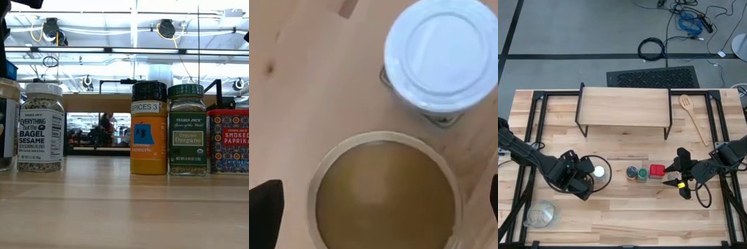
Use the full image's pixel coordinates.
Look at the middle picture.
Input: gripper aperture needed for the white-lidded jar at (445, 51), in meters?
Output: 0.046 meters
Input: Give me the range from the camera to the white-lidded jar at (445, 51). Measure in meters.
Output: 0.120 meters
